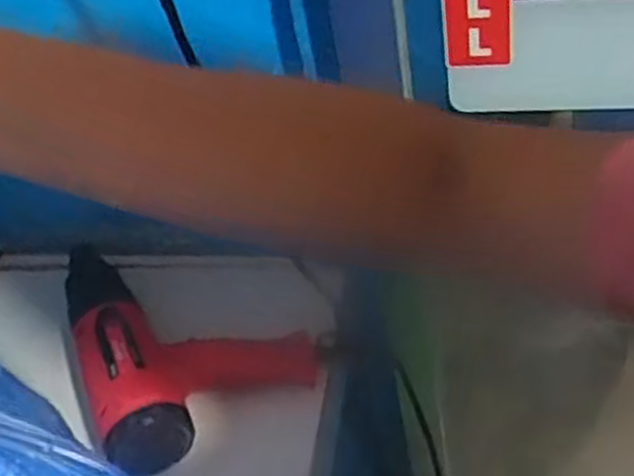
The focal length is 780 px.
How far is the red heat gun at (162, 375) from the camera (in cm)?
72.6
